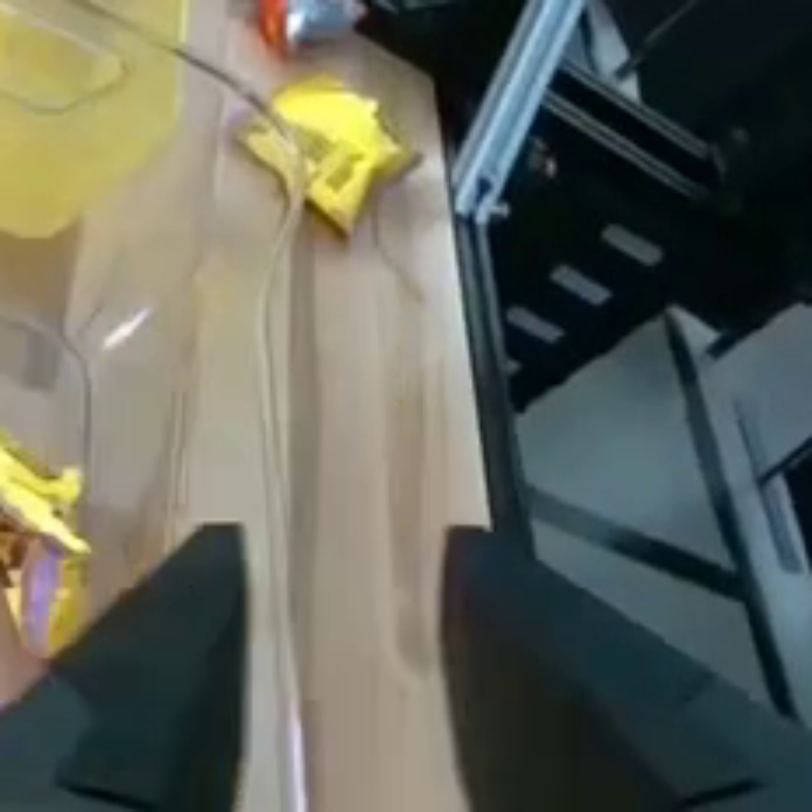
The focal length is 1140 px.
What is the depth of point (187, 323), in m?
0.408
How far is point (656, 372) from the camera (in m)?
2.507
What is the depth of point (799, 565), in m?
2.304
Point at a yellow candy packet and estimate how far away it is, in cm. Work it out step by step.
Pixel: (351, 148)
Endpoints: (278, 95), (372, 184)
Span in the image = √((372 − 278)² + (184 − 95)²) = 129 px
True span ≈ 6.0 cm
Distance = focal length × true span ÷ span in the image = 1140 × 6.0 ÷ 129 = 53.0 cm
